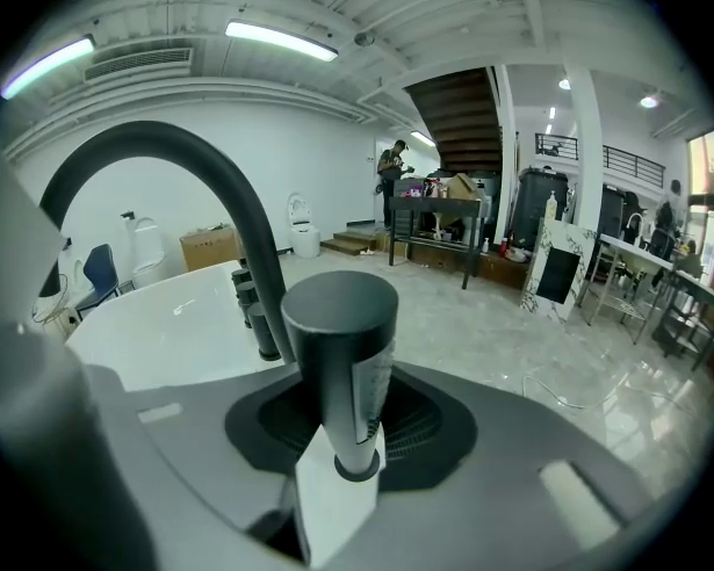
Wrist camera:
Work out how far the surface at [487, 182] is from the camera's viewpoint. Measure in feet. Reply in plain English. The range from the camera to the surface at [487, 182] is 7 ft.
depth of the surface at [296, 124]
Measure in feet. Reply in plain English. From the viewpoint of this photo, the surface at [296, 124] is 7 ft away.
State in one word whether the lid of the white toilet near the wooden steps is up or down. Up
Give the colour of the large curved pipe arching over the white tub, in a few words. Matte black
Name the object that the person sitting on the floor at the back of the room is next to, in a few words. The person is standing, beside a dark table.
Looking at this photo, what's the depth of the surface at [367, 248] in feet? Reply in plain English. From the viewpoint of this photo, the surface at [367, 248] is 9 ft away.
